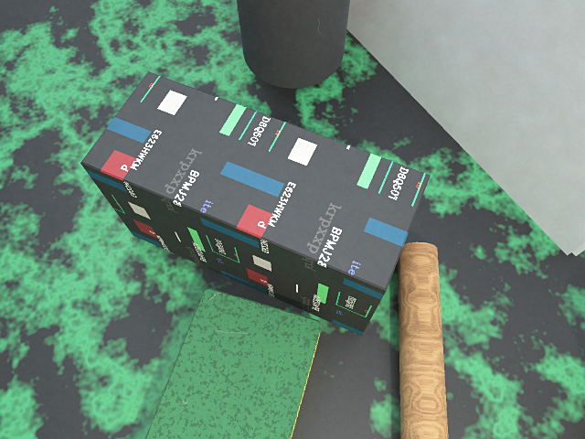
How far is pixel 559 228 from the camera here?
12.53 inches

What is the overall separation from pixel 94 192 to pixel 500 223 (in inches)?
11.00

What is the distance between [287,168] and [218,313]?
89 mm

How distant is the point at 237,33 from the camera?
41.1 cm

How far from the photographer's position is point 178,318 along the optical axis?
30.9 cm

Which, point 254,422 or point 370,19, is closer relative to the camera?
point 254,422

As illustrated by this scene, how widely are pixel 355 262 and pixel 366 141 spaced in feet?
0.528

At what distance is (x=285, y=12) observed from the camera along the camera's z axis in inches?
12.62

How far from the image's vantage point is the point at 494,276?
1.048 feet

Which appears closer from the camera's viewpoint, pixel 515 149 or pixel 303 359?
pixel 303 359

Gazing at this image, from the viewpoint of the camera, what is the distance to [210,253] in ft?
0.951

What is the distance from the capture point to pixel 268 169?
0.812 ft

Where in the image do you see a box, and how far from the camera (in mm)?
(258, 198), 240 mm

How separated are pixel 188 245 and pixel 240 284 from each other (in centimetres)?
4.5

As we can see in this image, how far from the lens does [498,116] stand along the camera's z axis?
0.313 m

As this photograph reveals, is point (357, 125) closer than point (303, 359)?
No

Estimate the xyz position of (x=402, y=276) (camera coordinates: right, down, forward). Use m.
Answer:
(0.066, 0.034, 0.300)

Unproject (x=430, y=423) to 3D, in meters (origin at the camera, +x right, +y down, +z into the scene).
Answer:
(0.072, 0.106, 0.258)
